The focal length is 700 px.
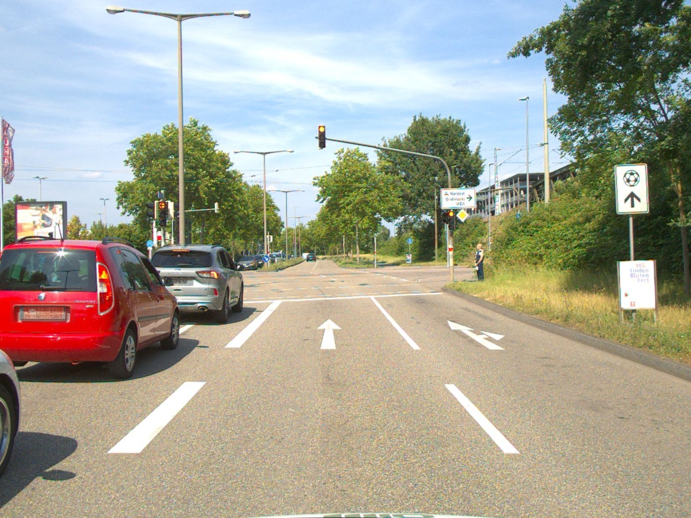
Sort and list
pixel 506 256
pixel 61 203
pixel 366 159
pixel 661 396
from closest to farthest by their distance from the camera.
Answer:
pixel 661 396 → pixel 506 256 → pixel 61 203 → pixel 366 159

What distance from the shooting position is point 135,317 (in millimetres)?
8482

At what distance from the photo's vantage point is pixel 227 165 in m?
67.3

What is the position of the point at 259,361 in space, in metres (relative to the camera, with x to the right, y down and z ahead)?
(-1.23, 1.39, 9.95)

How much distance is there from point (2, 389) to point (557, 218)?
105 feet

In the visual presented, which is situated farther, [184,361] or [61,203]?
[61,203]

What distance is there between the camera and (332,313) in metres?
17.6

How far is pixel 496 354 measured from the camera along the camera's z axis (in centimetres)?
1078

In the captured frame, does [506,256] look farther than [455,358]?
Yes

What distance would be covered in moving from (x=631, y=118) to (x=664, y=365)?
840 cm

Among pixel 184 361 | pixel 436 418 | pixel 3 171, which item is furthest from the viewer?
pixel 3 171

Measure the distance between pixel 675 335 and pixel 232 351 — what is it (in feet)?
22.6

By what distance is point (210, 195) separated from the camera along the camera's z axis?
2584 inches

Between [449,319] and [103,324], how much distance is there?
1004 centimetres

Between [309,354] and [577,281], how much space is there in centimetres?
1488

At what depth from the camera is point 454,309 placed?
1885 centimetres

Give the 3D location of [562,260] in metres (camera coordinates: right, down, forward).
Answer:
(8.01, 0.05, 25.78)

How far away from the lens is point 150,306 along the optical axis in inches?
362

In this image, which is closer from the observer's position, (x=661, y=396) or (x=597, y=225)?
(x=661, y=396)

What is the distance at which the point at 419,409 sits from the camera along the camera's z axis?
22.9 feet

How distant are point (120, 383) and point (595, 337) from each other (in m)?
7.87

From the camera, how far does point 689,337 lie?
10.5 m

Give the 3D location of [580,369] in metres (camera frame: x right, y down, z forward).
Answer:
(3.15, 1.41, 9.37)
